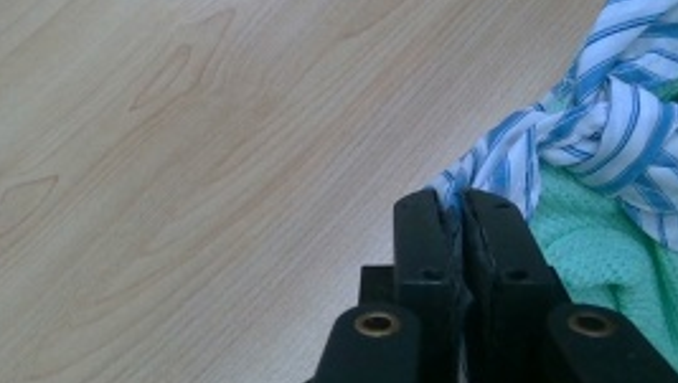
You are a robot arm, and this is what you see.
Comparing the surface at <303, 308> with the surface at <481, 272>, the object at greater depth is the surface at <303, 308>.
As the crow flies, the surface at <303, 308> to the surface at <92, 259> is seventy-nine millimetres.
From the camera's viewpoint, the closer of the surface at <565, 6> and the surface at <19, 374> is the surface at <19, 374>.
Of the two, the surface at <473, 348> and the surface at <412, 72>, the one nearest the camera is the surface at <473, 348>.
